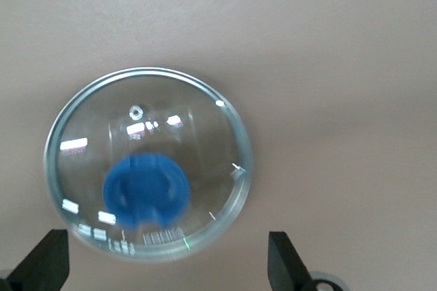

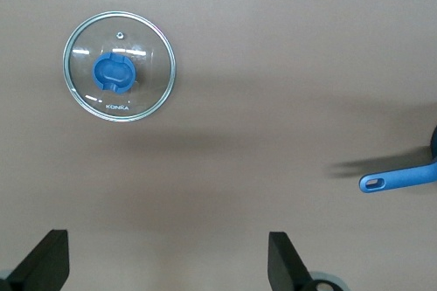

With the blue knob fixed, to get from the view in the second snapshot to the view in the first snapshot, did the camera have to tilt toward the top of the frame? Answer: Yes.
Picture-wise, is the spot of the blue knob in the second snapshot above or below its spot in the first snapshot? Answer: Above.
